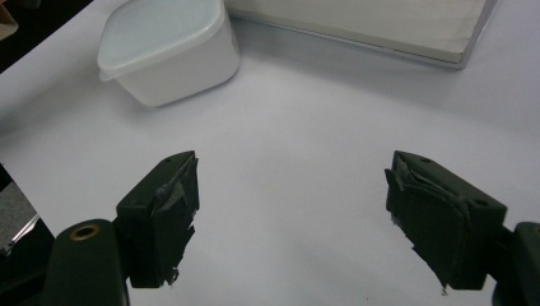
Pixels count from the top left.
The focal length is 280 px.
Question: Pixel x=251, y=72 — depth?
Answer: 283 mm

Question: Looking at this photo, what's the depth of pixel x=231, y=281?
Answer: 187 mm

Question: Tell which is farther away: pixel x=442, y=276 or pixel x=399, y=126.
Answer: Pixel x=399, y=126

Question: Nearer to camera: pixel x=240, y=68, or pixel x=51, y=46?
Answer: Pixel x=240, y=68

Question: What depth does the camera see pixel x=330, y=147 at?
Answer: 216 mm

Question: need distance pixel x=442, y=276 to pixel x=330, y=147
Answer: 148 mm

